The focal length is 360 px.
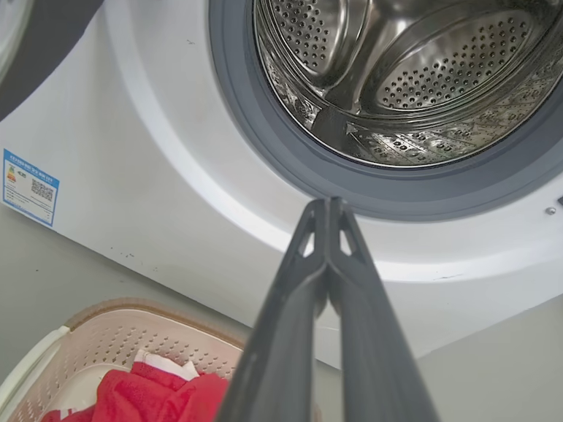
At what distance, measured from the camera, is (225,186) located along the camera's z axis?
1.374 ft

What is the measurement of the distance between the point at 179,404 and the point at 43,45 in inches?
14.51

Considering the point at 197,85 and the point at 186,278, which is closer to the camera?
the point at 197,85

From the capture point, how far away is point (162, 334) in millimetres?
443

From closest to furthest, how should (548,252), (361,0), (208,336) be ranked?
(548,252) < (208,336) < (361,0)

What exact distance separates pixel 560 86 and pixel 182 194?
15.59 inches

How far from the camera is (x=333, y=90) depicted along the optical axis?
706 millimetres

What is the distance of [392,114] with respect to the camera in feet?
2.296

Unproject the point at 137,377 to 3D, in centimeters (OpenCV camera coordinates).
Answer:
(-16.0, 18.7, 44.2)

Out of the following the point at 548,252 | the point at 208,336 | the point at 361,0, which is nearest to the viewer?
the point at 548,252

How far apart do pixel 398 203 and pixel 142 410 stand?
0.351 metres

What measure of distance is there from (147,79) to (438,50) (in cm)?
49.9

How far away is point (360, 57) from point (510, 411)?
0.867 meters

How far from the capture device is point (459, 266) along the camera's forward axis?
394 millimetres

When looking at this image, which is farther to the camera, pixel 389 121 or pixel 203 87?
pixel 389 121

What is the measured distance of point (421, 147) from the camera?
647 millimetres

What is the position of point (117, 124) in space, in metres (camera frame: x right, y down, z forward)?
(-0.159, -0.085, 0.373)

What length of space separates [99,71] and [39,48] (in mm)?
86

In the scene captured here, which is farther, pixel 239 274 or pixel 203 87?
pixel 239 274

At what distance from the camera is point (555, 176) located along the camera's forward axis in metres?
0.299

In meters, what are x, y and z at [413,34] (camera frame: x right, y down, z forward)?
(0.229, -0.309, 0.588)

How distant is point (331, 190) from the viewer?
375 millimetres

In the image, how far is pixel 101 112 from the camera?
0.368 m
